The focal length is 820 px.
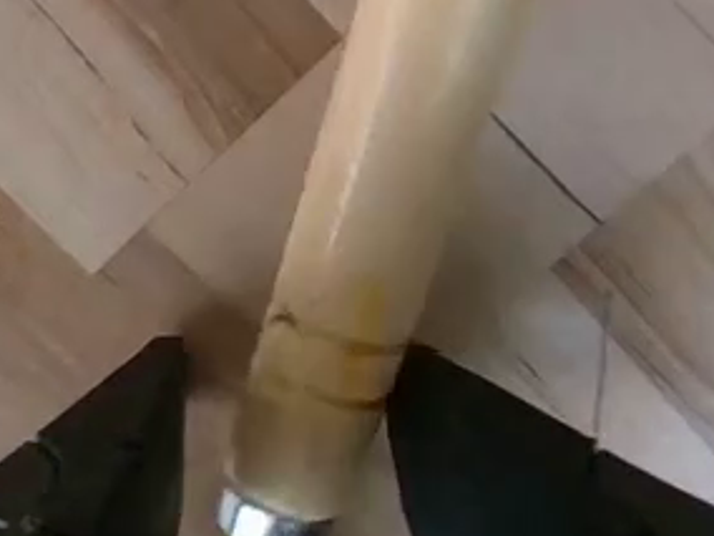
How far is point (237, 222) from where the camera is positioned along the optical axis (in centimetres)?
10.8

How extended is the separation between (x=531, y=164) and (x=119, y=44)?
0.06 m

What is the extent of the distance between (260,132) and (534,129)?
3.5 centimetres

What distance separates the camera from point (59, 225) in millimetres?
106

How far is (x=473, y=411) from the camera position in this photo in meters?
0.09

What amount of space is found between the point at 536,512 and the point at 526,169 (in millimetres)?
50

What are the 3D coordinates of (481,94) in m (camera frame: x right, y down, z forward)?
(0.013, -0.018, 0.088)

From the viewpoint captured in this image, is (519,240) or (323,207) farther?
(519,240)

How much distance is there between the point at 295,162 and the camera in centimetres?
10.7

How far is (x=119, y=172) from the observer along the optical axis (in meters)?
0.10

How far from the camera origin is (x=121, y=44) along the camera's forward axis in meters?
0.10

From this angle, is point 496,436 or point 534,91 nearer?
point 496,436

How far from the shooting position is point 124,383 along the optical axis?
3.41 inches

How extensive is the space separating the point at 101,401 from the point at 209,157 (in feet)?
0.13

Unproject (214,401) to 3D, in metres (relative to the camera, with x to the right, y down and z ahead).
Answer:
(-0.020, 0.019, 0.114)

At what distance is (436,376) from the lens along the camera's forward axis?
98mm

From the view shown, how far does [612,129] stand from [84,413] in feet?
0.25

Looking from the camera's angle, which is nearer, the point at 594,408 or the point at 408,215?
the point at 408,215

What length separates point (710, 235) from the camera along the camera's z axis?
116 mm

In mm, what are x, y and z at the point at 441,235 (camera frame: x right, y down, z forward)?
(9, -4, 93)
